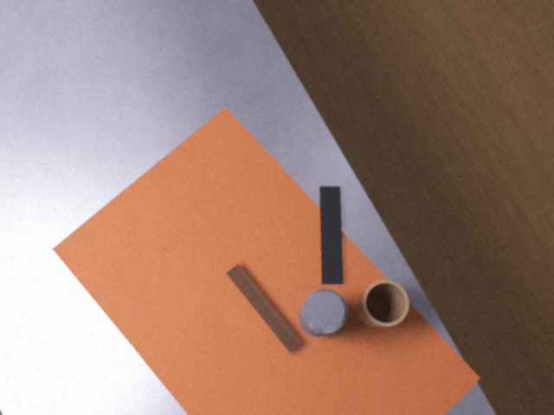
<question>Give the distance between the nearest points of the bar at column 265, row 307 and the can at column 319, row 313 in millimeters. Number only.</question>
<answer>13</answer>
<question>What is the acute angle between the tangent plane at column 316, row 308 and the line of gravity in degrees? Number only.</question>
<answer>90</answer>
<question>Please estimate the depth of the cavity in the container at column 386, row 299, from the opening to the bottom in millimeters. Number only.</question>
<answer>83</answer>
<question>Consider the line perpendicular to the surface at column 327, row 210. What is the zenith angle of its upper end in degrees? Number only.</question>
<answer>0</answer>
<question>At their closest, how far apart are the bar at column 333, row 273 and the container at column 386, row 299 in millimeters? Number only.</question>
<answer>29</answer>
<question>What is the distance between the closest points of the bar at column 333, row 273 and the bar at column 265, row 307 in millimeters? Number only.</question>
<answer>74</answer>
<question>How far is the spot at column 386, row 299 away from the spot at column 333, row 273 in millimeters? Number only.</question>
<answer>82</answer>
